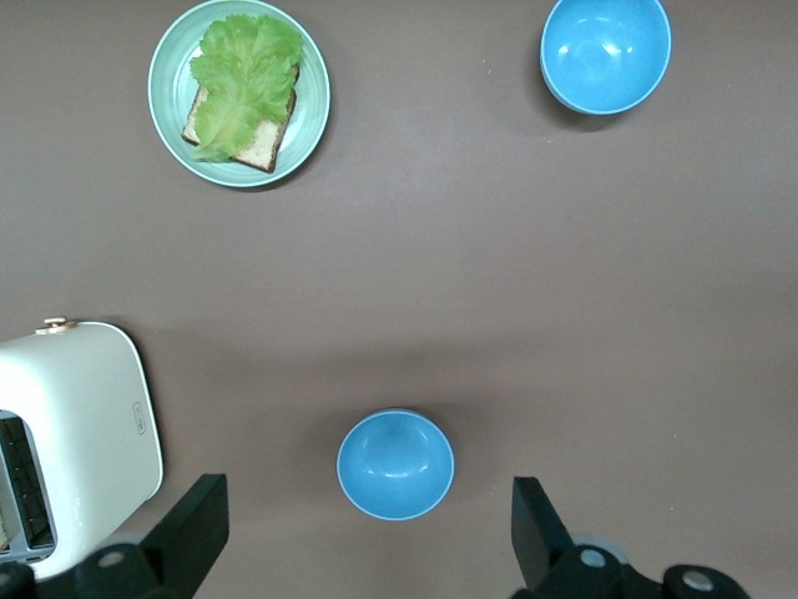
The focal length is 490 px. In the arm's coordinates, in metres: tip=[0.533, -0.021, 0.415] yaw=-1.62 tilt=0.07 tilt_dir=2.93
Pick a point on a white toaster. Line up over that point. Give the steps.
White toaster: pixel (81, 461)
Spot straight below the gripper: (398, 300)
Gap right in the picture: about -0.300 m
Gap up in the picture: about -0.123 m
Picture right, in the arm's axes = (cos(yaw), sin(yaw)) = (cos(-1.62), sin(-1.62)) = (-0.049, -0.999)
Picture up, in the arm's axes = (-sin(yaw), cos(yaw)) = (0.999, -0.049)
Move = gap right * picture right + gap up * picture up = -0.300 * (-0.049, -0.999) + (-0.123) * (0.999, -0.049) = (-0.108, 0.306) m
New position = tip + move = (0.533, -0.021) + (-0.108, 0.306) = (0.425, 0.285) m
Length of the move = sqrt((-0.108)^2 + 0.306^2) = 0.324 m
Lined up before the move (within 0.02 m)? 0.324 >= 0.02, so no
